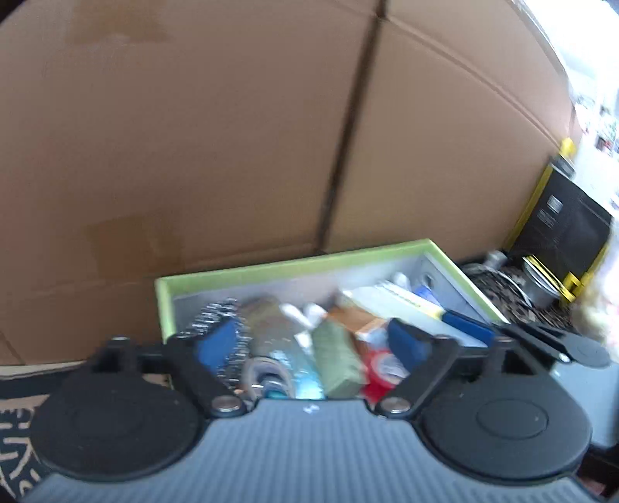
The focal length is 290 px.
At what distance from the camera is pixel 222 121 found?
178 millimetres

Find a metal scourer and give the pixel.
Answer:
(211, 317)

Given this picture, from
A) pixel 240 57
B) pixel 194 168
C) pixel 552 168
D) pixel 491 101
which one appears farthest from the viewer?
pixel 552 168

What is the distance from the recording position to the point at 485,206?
401mm

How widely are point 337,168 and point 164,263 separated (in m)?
0.17

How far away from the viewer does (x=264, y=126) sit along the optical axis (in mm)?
195

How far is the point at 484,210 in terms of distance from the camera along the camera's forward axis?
0.41 metres

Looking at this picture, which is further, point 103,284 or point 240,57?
point 103,284

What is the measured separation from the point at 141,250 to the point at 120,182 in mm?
59

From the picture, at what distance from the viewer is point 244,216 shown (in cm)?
23.1

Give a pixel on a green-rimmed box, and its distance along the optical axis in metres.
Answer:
[294,265], 0.248 metres

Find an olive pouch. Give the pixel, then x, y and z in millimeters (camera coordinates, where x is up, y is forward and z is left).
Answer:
[340, 360], at (-76, 194, -21)

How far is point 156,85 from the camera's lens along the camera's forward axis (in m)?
0.14

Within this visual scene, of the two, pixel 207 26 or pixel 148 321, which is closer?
pixel 207 26

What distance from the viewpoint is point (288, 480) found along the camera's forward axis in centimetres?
4.0

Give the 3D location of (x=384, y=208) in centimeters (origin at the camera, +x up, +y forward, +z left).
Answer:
(4.5, 29.9, -7.8)

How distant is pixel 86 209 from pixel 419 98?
0.30 metres

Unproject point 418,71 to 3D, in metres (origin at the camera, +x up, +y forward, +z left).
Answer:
(0.166, 0.216, -0.099)

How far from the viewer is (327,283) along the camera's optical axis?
27.8 cm

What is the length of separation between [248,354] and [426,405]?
157mm
